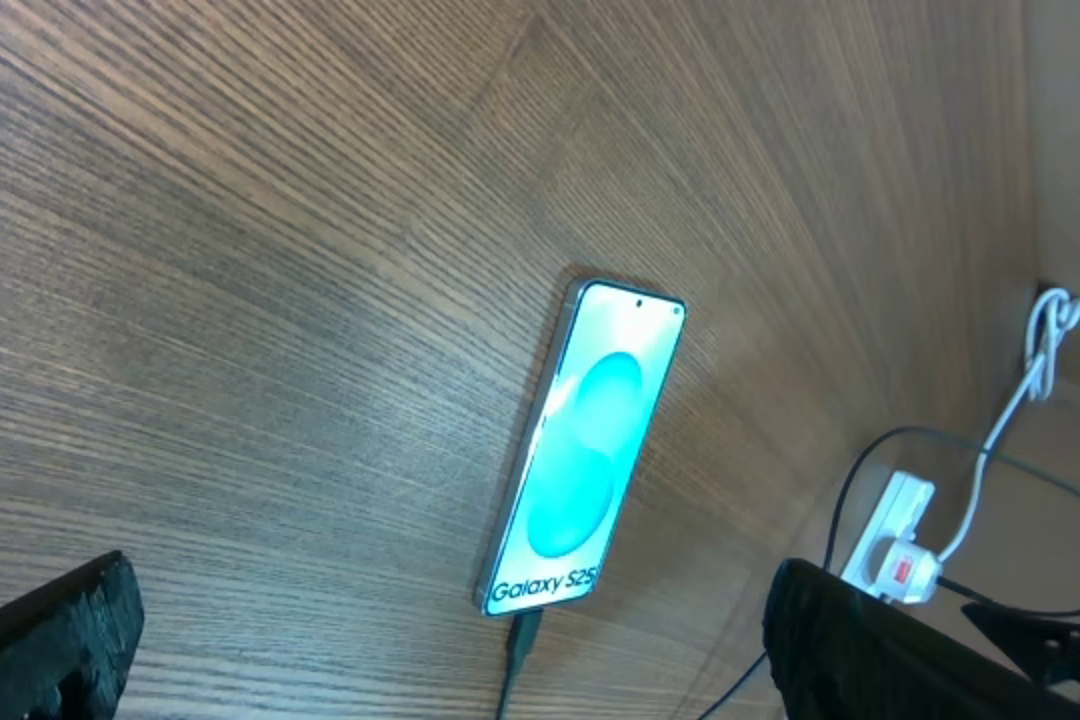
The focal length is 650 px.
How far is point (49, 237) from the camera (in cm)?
14.0
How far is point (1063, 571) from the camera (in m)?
0.744
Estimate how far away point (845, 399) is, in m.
0.447
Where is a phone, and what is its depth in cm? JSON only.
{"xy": [619, 329], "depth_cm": 25.7}
